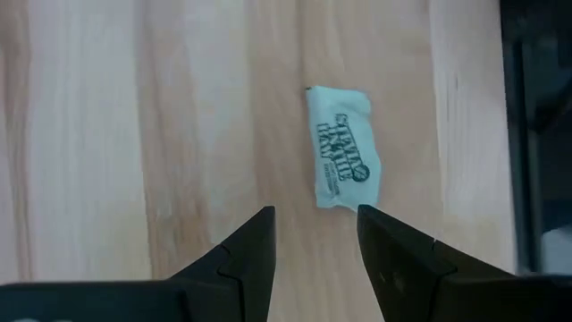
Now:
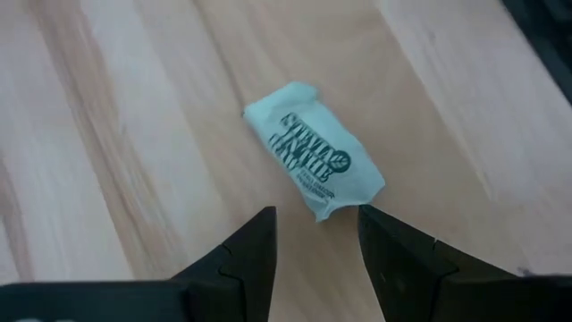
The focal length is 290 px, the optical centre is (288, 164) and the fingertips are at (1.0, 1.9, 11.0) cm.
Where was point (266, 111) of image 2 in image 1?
[330, 101]
